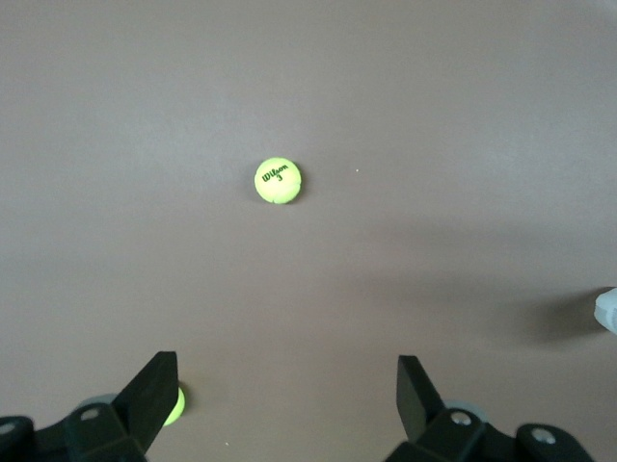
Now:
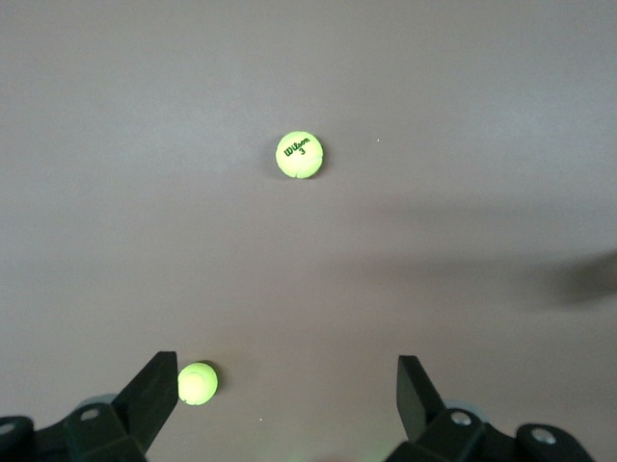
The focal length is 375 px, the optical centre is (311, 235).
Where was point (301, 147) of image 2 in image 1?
[278, 174]
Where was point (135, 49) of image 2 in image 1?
[125, 69]
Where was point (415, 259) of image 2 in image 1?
[388, 289]
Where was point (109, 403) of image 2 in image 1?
on the gripper
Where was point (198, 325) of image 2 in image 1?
[168, 343]
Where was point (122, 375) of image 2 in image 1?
[89, 390]
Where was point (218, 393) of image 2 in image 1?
[185, 413]
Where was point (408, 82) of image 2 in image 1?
[388, 116]
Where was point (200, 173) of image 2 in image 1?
[180, 192]
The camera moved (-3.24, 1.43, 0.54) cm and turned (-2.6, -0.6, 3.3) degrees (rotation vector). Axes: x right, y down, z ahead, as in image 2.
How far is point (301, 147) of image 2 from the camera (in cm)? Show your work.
Same point in image 1: (278, 174)
Lens distortion: small
With the camera's turn undone = (278, 174) rotated by (2.6, 0.6, -3.3) degrees = (278, 158)
Parallax in x = 278 − 301 = -23 px
Pixels from centre = 278 − 311 = -33 px
Depth = (focal length × move right − pixels from centre × move ahead) ÷ parallax = (375 × (-3.24) − (-33) × 0.54) ÷ (-23) = (-1215 − (-17.82)) ÷ (-23) = -1197.18 ÷ (-23) = 52.1 cm
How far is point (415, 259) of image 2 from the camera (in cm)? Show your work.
Same point in image 1: (388, 289)
Lens distortion: small
With the camera's turn undone = (388, 289) rotated by (2.6, 0.6, -3.3) degrees = (394, 267)
Parallax in x = 394 − 415 = -21 px
Pixels from centre = 394 − 311 = 83 px
Depth = (focal length × move right − pixels from centre × move ahead) ÷ parallax = (375 × (-3.24) − 83 × 0.54) ÷ (-21) = (-1215 − 44.82) ÷ (-21) = -1259.82 ÷ (-21) = 60.0 cm
